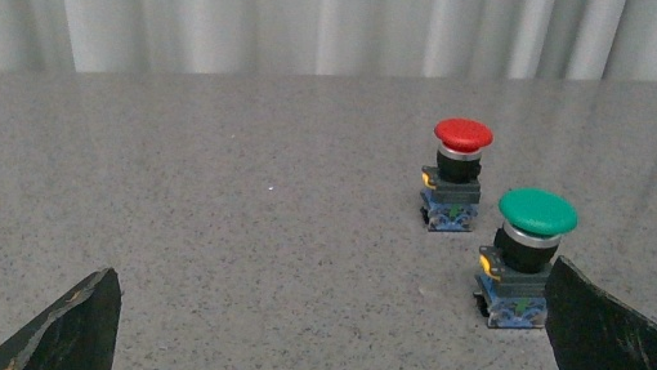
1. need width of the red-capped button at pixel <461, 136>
Somewhere near 3.6 cm.
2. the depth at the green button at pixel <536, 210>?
Roughly 26.6 cm from the viewpoint.
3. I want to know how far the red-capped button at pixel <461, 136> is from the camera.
I'd say 34.0 cm.
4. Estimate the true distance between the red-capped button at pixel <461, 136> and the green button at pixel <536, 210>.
approx 8.7 cm
